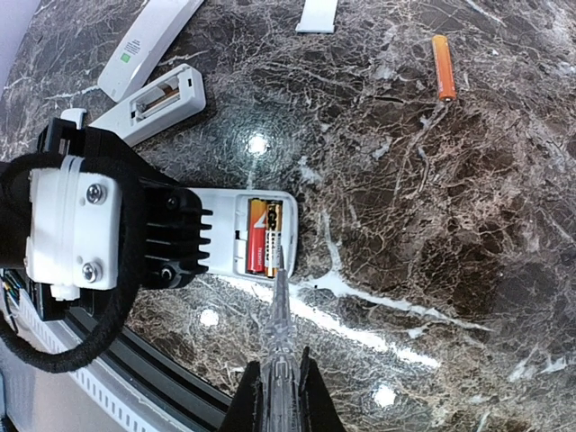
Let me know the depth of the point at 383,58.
Approx. 16.9 cm.
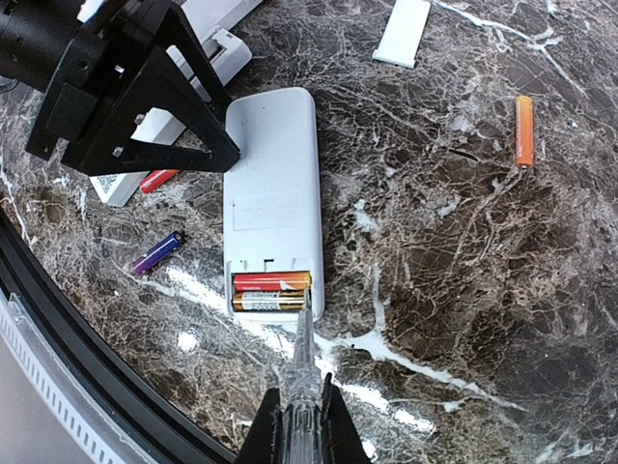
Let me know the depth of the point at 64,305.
Approx. 23.6 cm.
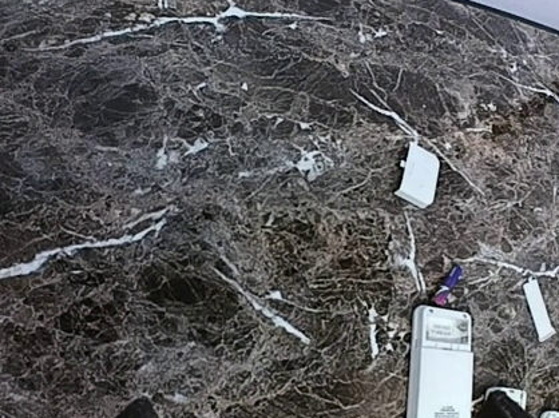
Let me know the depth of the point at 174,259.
Approx. 30.6 cm.
